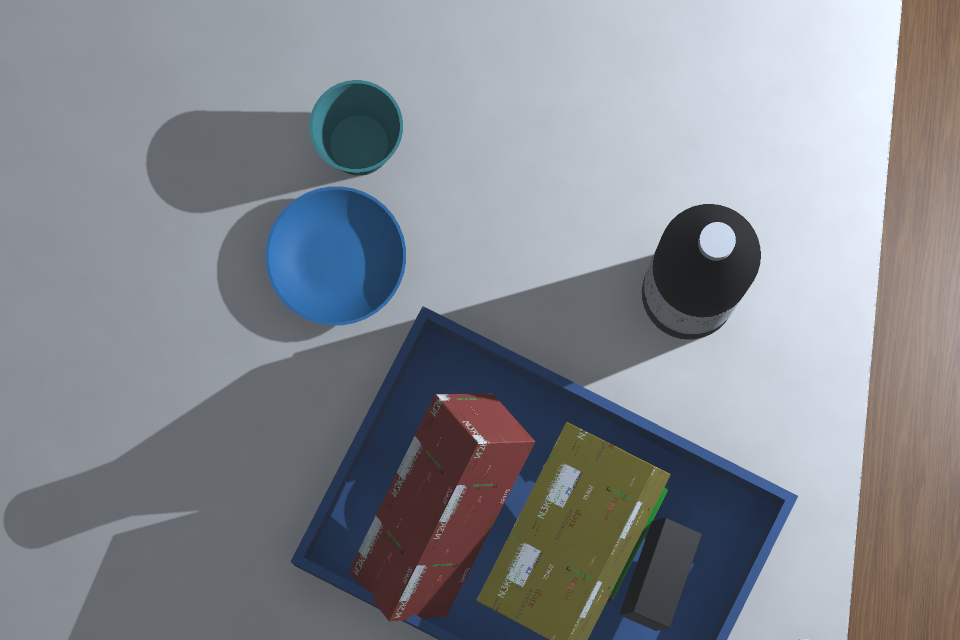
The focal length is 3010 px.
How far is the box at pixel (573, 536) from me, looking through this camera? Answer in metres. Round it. 2.6
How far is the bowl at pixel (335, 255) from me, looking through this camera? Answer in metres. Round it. 2.8
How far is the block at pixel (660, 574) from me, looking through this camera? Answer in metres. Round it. 2.7
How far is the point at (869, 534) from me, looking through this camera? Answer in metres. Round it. 3.4
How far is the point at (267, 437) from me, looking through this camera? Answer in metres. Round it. 2.8
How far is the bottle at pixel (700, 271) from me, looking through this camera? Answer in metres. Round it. 2.5
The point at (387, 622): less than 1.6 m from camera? Nope.
